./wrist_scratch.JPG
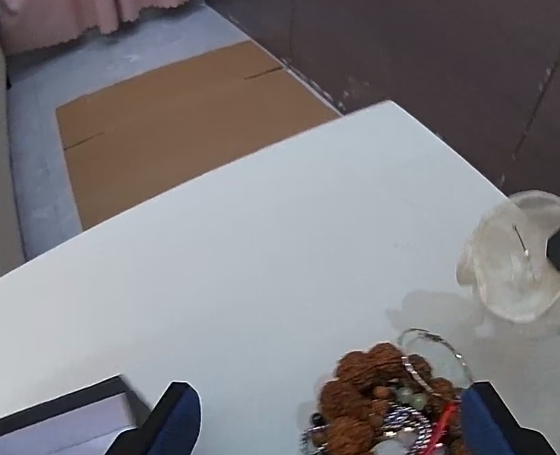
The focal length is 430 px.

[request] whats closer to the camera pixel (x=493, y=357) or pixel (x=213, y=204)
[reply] Pixel (x=493, y=357).
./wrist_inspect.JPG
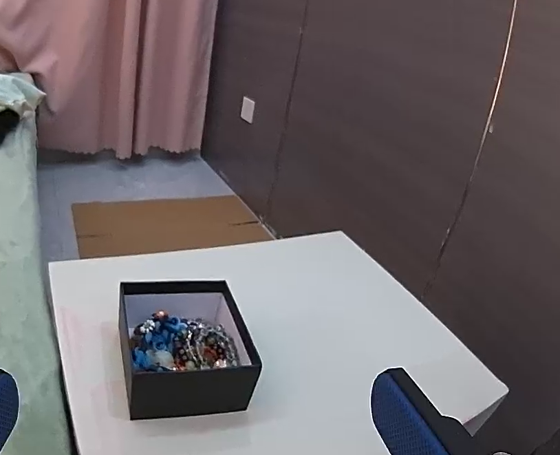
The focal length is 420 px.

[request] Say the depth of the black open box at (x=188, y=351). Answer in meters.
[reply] 0.358 m.
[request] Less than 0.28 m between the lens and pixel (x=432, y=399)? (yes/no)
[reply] No.
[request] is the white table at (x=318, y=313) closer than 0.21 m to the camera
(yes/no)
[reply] No.
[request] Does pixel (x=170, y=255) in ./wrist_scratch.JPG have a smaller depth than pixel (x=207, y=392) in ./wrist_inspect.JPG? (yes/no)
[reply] Yes.
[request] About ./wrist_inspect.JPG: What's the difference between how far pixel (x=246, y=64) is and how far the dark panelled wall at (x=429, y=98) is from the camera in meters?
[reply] 0.718 m.
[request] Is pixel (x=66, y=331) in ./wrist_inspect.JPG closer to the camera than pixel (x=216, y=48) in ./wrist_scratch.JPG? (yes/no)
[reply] Yes.
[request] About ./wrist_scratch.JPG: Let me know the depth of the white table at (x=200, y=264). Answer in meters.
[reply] 0.266 m.
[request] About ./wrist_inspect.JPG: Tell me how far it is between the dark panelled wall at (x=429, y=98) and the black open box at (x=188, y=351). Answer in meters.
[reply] 0.823 m.
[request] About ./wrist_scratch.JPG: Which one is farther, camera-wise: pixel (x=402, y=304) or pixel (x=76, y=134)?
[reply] Pixel (x=76, y=134).
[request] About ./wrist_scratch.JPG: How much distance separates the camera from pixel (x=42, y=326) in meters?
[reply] 0.238 m.
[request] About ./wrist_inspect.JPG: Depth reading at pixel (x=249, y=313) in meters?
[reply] 0.473 m.
